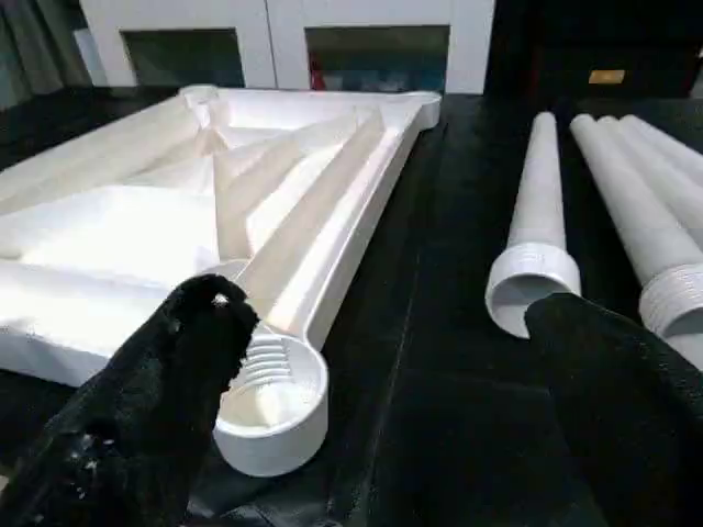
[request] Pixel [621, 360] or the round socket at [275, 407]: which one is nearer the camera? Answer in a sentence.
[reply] Pixel [621, 360] is nearer.
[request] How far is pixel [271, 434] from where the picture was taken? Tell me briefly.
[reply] 18 cm or so.
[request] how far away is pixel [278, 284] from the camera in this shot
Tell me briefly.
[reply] Depth: 31 cm.
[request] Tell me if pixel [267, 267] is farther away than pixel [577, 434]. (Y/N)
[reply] Y
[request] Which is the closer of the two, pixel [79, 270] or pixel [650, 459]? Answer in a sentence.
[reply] Pixel [650, 459] is closer to the camera.
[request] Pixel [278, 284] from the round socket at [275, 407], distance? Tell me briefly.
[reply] About 10 cm, straight-line.
